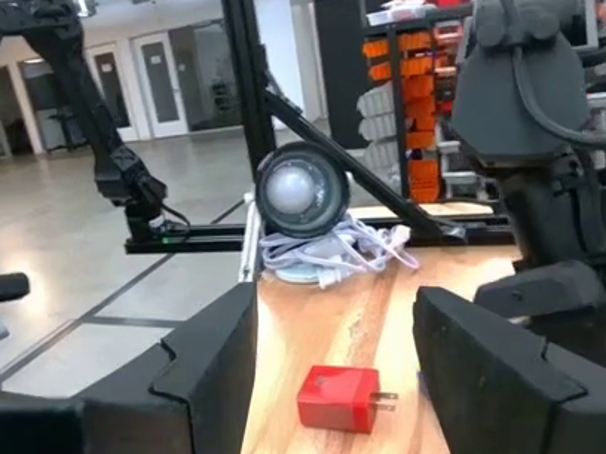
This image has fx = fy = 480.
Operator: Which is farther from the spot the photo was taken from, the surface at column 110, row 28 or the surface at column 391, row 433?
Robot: the surface at column 110, row 28
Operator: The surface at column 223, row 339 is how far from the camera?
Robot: roughly 7.5 cm
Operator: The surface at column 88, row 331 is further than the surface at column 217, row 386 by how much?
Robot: roughly 235.6 cm
